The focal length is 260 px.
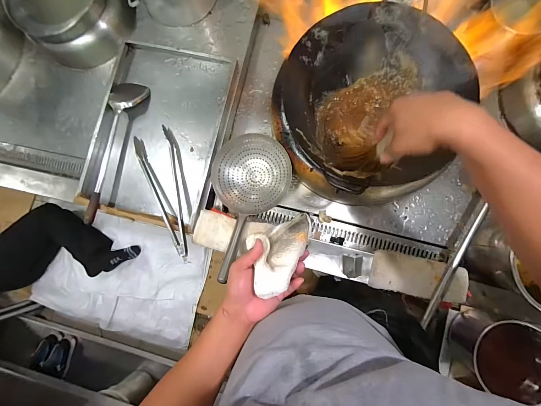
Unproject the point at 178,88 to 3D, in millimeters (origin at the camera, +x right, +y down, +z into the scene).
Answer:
(-288, -361, 803)

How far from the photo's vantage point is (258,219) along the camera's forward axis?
2.699 feet

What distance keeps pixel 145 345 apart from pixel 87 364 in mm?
281

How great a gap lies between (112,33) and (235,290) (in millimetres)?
986

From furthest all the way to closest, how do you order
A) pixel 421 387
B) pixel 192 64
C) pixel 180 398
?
pixel 192 64
pixel 180 398
pixel 421 387

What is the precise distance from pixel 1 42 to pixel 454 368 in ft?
5.647

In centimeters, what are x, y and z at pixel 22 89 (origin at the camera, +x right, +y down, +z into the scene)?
(-91.0, -41.8, 93.8)

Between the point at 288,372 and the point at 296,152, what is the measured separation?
538mm

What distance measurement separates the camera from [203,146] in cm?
77.8

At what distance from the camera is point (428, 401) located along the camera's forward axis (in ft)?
0.717

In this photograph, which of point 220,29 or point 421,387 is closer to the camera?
point 421,387

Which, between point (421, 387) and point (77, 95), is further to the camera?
point (77, 95)

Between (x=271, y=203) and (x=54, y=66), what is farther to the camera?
(x=54, y=66)

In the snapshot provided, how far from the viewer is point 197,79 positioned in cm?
80.1

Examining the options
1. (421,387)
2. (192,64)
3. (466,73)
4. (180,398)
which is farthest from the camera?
(192,64)

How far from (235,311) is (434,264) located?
0.554m

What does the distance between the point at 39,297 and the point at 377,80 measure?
82.04 inches

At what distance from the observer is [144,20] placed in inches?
33.87

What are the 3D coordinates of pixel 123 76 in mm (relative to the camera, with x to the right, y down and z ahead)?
(-480, -415, 836)

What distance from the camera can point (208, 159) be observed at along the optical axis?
2.494 ft

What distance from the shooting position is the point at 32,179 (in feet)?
2.729

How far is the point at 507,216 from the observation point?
319 millimetres

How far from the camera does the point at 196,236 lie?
0.734 metres
